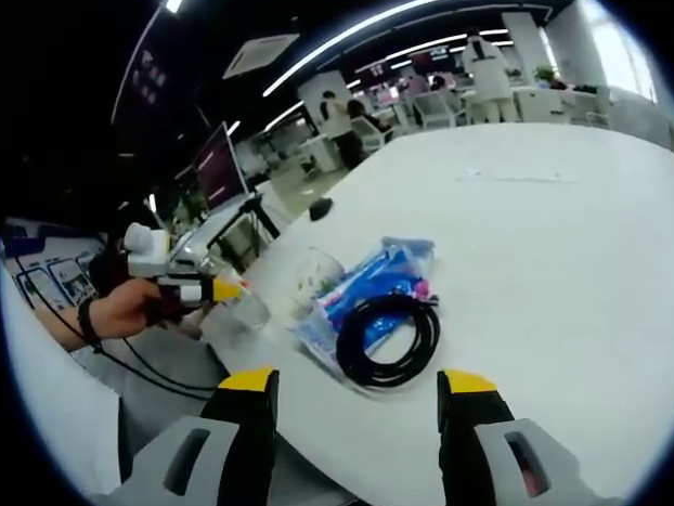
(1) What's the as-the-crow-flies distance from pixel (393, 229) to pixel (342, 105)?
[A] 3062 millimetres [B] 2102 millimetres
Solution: A
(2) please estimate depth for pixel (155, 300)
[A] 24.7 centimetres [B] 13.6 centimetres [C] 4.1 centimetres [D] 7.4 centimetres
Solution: A
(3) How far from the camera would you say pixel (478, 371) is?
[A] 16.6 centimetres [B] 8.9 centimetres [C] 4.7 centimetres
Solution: A
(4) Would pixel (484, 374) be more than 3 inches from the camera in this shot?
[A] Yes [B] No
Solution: A
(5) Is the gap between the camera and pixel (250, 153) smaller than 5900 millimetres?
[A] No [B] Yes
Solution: B
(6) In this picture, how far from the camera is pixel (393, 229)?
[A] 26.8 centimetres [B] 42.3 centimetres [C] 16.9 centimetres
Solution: B
